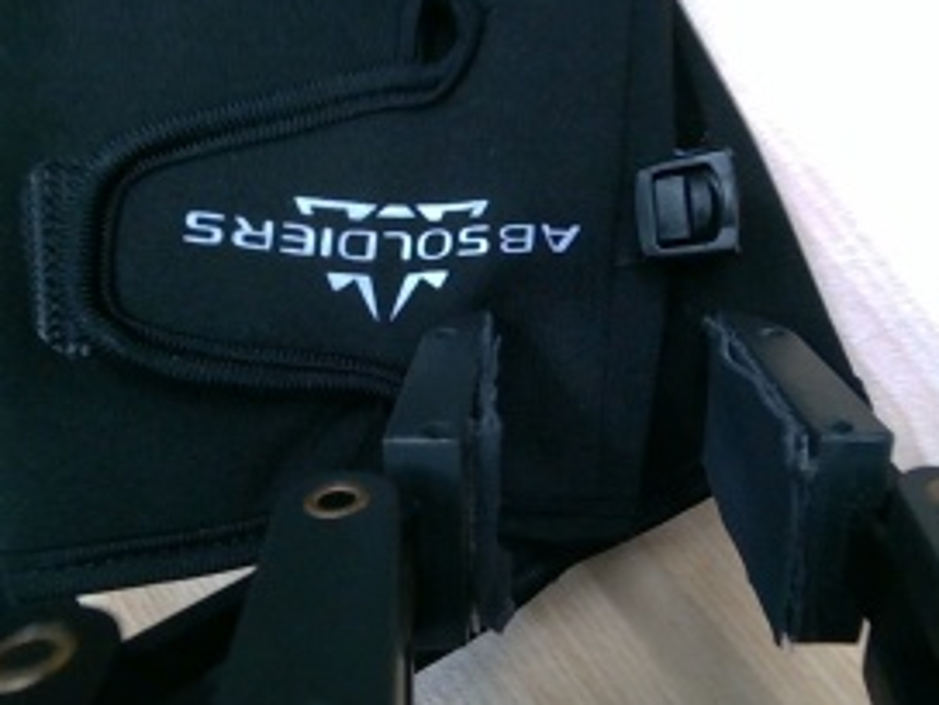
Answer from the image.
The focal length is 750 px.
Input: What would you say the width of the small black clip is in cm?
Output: 1.2 cm
